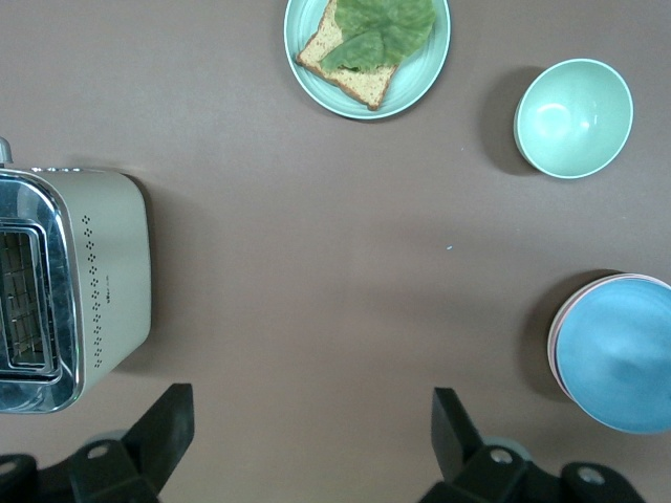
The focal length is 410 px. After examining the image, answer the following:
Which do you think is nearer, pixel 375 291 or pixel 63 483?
pixel 63 483

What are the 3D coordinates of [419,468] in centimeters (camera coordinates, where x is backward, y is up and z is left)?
(-62.5, -33.0, -12.6)

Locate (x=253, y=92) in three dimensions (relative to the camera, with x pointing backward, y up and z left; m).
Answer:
(-0.519, 0.210, 0.110)

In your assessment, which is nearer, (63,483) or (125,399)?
(63,483)

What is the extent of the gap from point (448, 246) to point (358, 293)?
140 mm

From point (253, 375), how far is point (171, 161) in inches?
12.69

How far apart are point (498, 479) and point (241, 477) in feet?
2.108

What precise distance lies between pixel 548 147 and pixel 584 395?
350mm

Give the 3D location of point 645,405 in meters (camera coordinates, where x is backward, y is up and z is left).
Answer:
(-0.571, -0.211, -0.434)

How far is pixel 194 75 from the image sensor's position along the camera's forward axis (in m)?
0.516

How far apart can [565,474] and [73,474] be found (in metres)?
0.118

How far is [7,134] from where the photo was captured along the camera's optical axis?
20.93 inches

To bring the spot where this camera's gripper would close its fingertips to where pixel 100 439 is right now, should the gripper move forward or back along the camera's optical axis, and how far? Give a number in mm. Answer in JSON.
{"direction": "back", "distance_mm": 54}

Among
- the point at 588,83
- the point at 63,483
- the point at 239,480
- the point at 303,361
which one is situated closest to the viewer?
the point at 63,483

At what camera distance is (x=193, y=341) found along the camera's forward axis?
589 millimetres

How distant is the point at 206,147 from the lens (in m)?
0.533

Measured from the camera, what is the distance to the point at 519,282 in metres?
0.565

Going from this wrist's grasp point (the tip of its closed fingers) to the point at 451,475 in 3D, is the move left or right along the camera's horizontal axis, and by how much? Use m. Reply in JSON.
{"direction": "right", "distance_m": 0.042}

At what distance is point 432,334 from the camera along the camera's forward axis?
1.908 feet

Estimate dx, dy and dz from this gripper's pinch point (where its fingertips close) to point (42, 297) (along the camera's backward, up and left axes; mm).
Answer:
(-229, 22, 279)

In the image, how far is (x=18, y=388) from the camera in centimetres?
41.8

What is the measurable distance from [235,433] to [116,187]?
0.394 metres

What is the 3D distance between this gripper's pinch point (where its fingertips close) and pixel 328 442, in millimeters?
506

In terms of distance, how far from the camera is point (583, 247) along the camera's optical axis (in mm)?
554

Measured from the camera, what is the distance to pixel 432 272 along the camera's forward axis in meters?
0.564

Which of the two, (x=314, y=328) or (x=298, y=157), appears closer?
(x=298, y=157)

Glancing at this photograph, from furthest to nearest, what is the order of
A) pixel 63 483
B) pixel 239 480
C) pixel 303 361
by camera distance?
pixel 239 480, pixel 303 361, pixel 63 483
